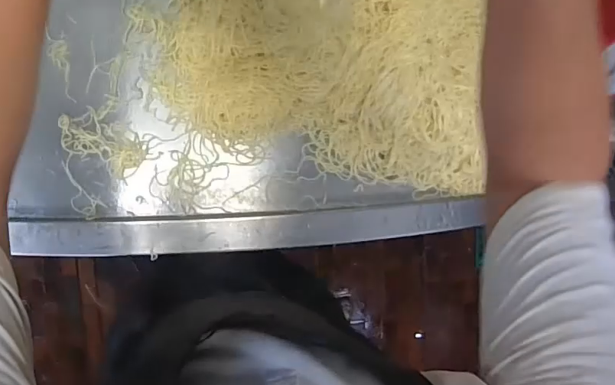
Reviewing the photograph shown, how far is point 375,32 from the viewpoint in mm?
678

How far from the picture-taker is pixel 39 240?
1.975 ft

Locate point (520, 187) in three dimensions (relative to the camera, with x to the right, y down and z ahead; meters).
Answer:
(0.158, 0.000, 0.324)

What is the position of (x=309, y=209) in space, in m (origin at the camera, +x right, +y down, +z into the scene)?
(0.004, 0.027, 0.746)

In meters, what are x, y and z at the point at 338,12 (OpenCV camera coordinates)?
(0.049, -0.247, 0.622)

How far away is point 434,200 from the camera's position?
0.809 m

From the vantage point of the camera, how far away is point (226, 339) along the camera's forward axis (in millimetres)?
357

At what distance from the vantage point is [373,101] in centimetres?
70.0

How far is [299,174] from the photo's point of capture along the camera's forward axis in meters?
0.743

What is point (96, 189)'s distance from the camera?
2.145 feet

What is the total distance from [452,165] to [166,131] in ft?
1.560

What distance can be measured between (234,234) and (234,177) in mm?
89

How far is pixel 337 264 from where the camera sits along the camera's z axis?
1.641m

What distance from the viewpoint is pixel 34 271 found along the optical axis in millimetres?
1320
